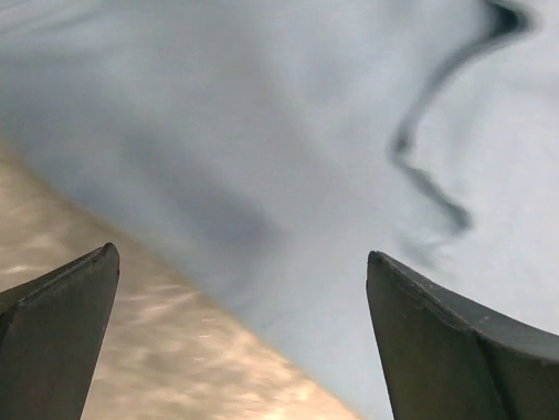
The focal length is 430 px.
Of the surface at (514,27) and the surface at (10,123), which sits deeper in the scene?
The surface at (514,27).
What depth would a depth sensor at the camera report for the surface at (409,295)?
Approximately 10.8 centimetres.
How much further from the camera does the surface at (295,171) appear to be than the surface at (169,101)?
Approximately 4.6 centimetres.
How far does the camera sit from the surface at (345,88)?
Approximately 21.8 centimetres.
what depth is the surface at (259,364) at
Approximately 26.7 centimetres.
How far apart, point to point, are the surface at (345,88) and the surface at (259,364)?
Approximately 16.9 centimetres.
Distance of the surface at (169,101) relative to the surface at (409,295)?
Approximately 12.3 centimetres.
